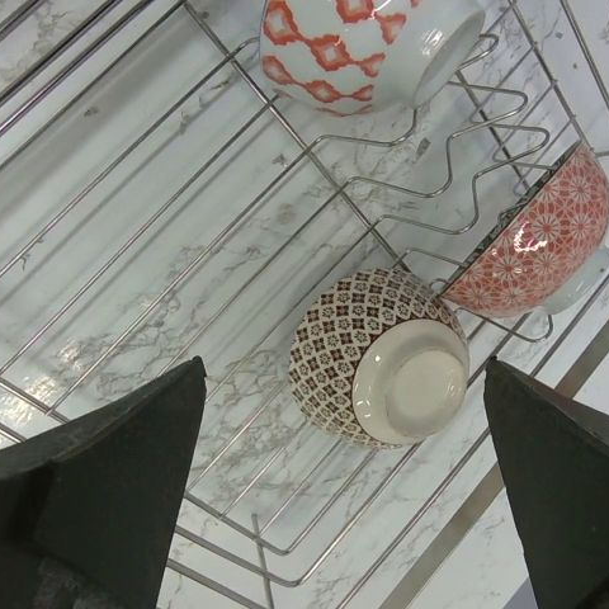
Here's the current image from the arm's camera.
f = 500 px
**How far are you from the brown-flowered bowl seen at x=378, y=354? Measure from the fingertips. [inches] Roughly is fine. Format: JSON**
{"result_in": 4}

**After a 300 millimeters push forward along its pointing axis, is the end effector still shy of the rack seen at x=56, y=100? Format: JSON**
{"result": false}

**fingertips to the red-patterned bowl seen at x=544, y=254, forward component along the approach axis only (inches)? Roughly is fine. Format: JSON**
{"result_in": 4}

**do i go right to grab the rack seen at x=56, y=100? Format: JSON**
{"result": false}

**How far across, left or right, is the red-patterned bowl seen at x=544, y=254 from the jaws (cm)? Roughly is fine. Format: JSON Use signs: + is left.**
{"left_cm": -10}

